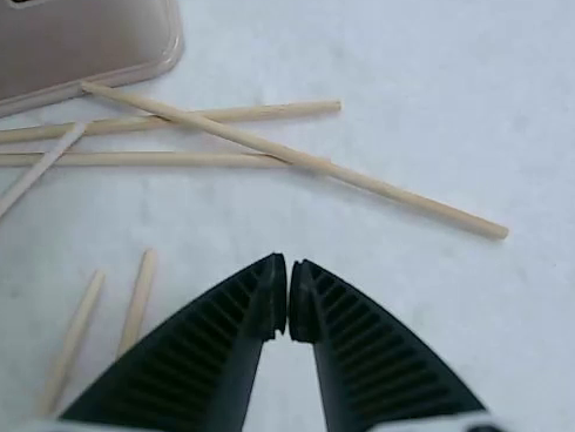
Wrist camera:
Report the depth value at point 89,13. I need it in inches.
~8.3 in.
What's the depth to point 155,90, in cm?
~25.1 cm.
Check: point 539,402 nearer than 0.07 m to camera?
No.
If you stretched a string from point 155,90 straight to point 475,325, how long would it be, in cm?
~17.4 cm.
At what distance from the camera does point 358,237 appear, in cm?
~20.9 cm.
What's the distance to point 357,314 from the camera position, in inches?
~4.4 in.
